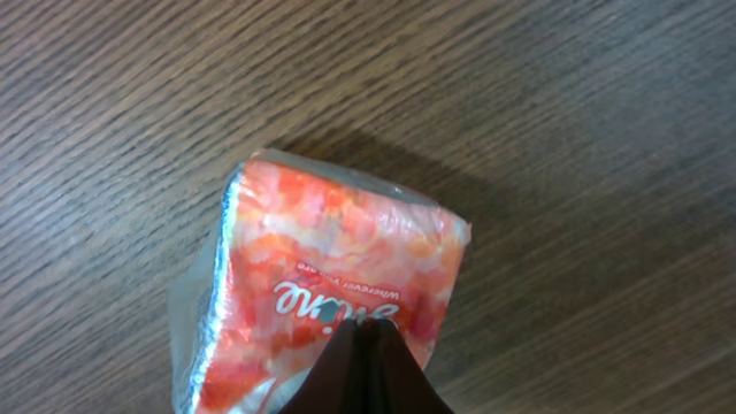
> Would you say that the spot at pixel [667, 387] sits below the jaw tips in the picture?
Yes.
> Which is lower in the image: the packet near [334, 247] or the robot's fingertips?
The robot's fingertips.
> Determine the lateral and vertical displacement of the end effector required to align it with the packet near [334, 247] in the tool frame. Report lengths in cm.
0.7 cm left, then 2.8 cm up.
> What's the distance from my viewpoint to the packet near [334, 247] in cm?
8.2 cm.
